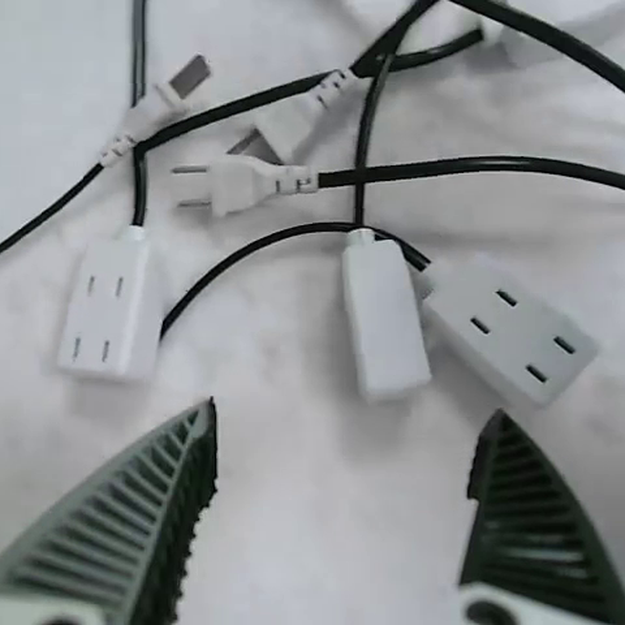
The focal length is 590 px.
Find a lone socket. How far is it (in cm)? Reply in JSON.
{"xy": [106, 305], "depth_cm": 18.8}
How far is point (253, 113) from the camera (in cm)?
19.7
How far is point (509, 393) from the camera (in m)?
0.171
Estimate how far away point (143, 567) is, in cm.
8.6
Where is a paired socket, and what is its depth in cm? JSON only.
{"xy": [386, 314], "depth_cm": 17.6}
